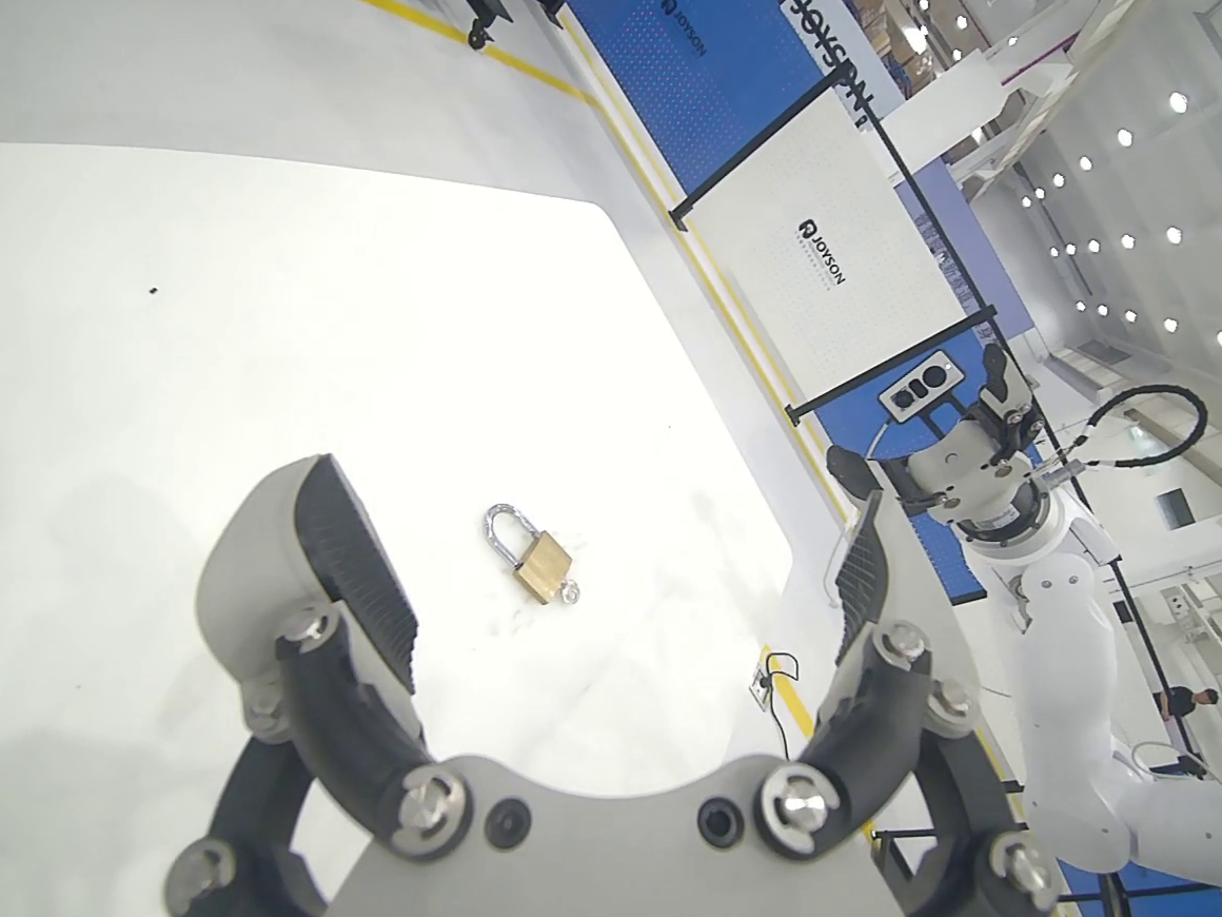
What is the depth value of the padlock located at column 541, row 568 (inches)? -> 14.5 inches
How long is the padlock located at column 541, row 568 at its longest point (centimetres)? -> 9.6 centimetres
